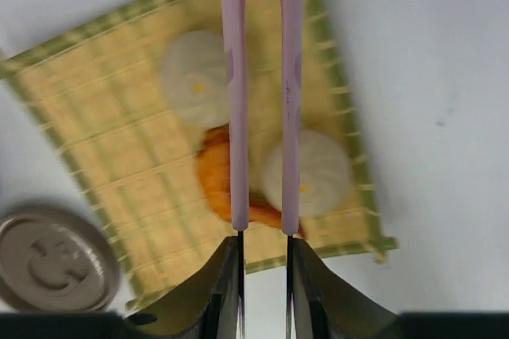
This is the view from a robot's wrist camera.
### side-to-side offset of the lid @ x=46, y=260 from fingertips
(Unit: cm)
19.4 centimetres to the left

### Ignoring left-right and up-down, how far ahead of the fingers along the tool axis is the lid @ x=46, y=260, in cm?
9.2 centimetres

